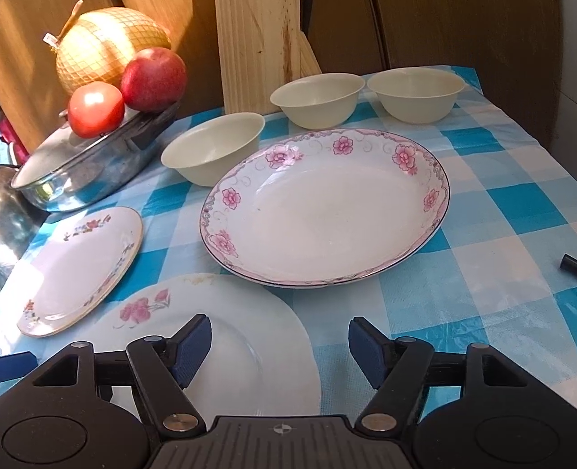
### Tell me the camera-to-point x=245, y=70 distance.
41.3 centimeters

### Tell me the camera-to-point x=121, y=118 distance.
33.7 centimeters

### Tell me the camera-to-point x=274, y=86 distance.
43.0 centimeters

